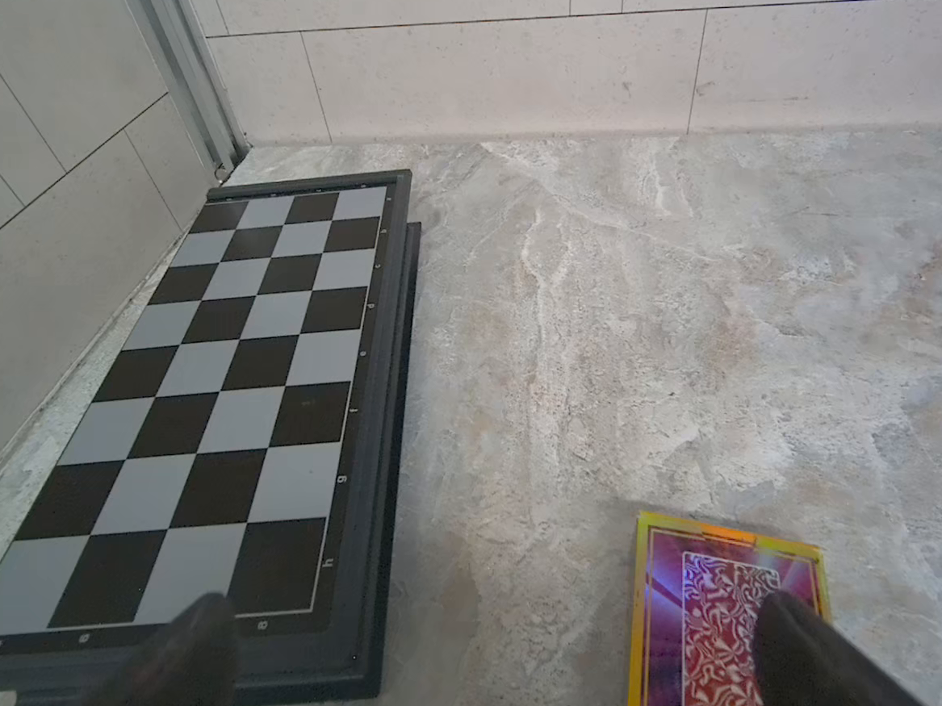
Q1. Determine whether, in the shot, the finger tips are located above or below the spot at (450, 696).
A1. Above.

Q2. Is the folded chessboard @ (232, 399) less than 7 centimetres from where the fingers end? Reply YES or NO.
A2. NO.

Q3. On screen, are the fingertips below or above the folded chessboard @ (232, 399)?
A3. Below.

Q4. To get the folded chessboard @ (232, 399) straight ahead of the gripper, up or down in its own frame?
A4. down

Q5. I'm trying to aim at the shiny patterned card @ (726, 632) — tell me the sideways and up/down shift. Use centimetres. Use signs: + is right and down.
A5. +6.6, +7.1

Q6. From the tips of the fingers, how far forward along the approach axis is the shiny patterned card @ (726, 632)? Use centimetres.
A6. 3.9

